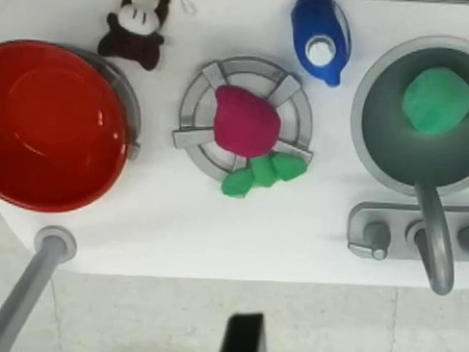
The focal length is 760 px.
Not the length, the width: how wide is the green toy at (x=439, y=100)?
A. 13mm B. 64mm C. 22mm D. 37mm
B. 64mm
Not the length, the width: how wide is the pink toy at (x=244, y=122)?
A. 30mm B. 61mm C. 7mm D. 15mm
B. 61mm
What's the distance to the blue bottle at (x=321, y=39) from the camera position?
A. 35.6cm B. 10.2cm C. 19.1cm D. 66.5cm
D. 66.5cm
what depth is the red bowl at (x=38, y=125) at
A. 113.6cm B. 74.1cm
B. 74.1cm
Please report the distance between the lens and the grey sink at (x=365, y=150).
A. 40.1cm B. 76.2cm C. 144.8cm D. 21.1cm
B. 76.2cm
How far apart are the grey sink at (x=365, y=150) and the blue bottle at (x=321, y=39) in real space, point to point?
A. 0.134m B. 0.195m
A. 0.134m
